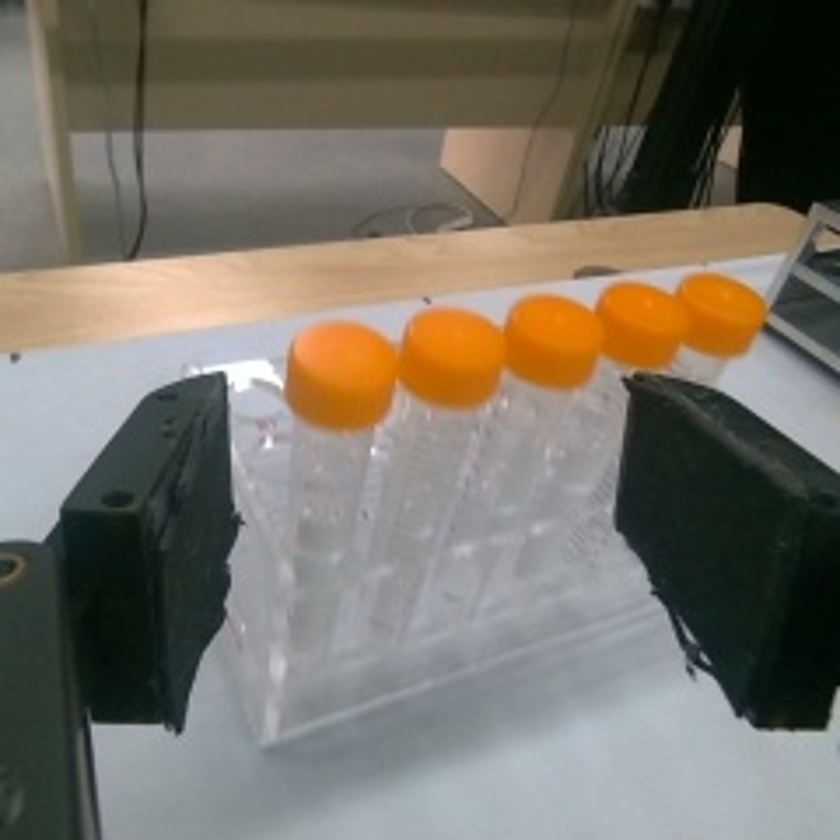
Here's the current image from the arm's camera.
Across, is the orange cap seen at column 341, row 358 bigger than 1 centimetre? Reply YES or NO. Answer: YES
